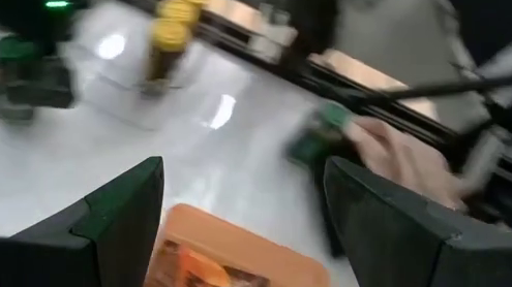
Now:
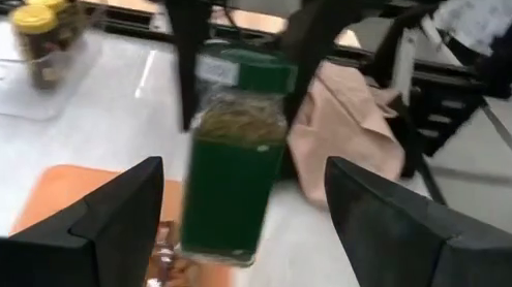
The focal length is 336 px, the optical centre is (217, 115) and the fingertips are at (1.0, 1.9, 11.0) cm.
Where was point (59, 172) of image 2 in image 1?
[181, 211]
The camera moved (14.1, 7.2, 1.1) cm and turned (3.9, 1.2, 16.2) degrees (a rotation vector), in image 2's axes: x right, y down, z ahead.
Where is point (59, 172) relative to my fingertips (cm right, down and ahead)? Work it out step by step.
In image 1: (181, 211)
Lens distortion: small
With the camera's turn undone = (181, 211) rotated by (-3.9, -1.2, -16.2) degrees = (205, 244)
Parallax in x = 205 - 59 = 146 px
Pixels from centre = 205 - 217 = -12 px
Depth = (focal length * move right - pixels from centre * move ahead) / parallax = (336 * 14.1 - (-12) * 1.1) / 146 = (4737.6 - (-13.2)) / 146 = 4750.8 / 146 = 32.5 cm
Right of the camera = (x - centre x) * depth / focal length = (59 - 217) * 32.5 / 336 = -15.3 cm
Down from the camera = (y - centre y) * depth / focal length = (172 - 115) * 32.5 / 336 = 5.5 cm
From the fingertips = (right, down, depth) - fingertips = (-15.3, 5.5, 32.5) - (1.0, 1.9, 11.0) = (-16.3, 3.6, 21.5) cm
Would the fingertips close on that exact spot? no
